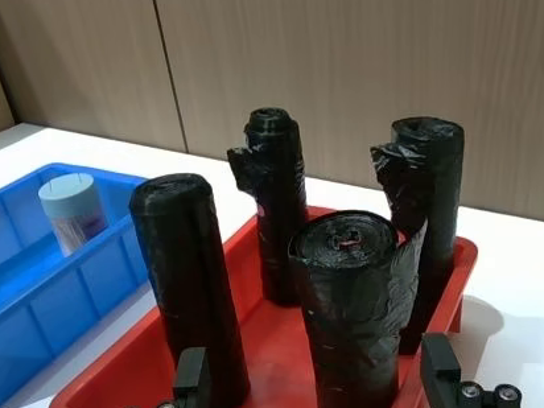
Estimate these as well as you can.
* **the spot at pixel (324, 380) depth estimate (meters):** 0.257
* **larger camera distance the spot at pixel (16, 5) or the spot at pixel (244, 305):** spot at pixel (16, 5)
* **camera-to-spot at pixel (120, 11) distance (meters):** 0.679
* **depth reading for the spot at pixel (436, 181) (meters):** 0.307
* **the spot at pixel (361, 380) camera distance (meters):** 0.243
* **the spot at pixel (74, 244) depth estimate (meters):** 0.497
